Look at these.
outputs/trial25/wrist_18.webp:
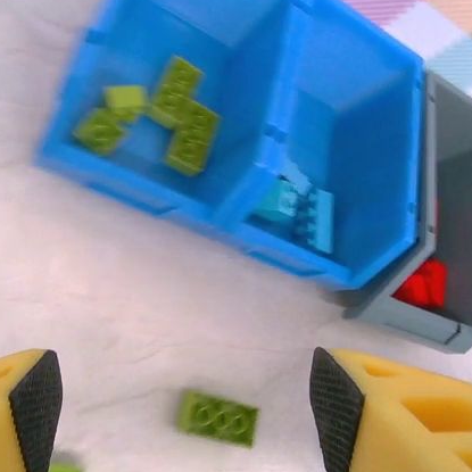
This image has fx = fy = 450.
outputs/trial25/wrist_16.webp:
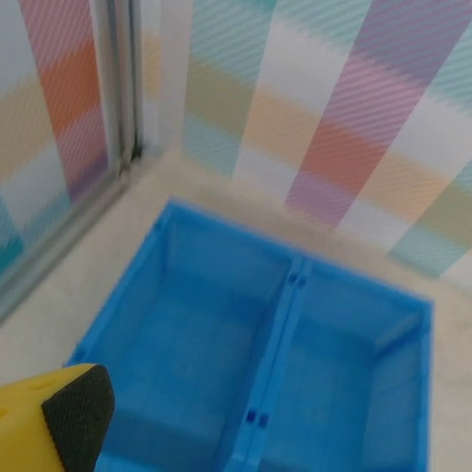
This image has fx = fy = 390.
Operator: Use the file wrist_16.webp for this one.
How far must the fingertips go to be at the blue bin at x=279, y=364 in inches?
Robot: 9.9
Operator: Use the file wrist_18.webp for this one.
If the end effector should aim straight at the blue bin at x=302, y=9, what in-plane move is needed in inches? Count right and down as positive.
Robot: [4.2, -2.2]
